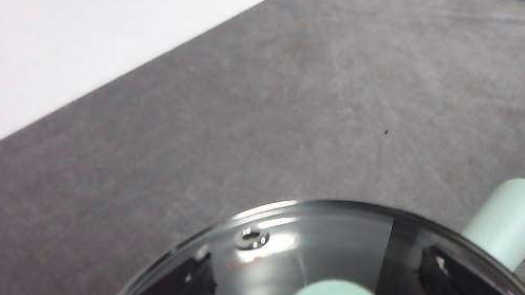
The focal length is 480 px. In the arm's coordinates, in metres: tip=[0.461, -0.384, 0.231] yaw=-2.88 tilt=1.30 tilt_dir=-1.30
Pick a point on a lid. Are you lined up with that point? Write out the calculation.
Lid: at (291, 249)
Where the gripper would land if lowered straight down: (323, 278)
Error right in the image ≈ -0.014 m
Error up in the image ≈ 0.051 m
Image right, in the arm's axes = (cos(yaw), sin(yaw)) = (cos(-2.88), sin(-2.88)) = (-0.966, -0.259)
Image up, in the arm's axes = (-sin(yaw), cos(yaw)) = (0.259, -0.966)
Move = error right * image right + error up * image up = -0.014 * (-0.966, -0.259) + 0.051 * (0.259, -0.966) = (0.027, -0.046) m
Target = tip + move = (0.461, -0.384) + (0.027, -0.046) = (0.488, -0.430) m
Distance to move = sqrt(0.027^2 + (-0.046)^2) = 0.053 m
Lined up (within 0.02 m)? 0.053 >= 0.02, so no
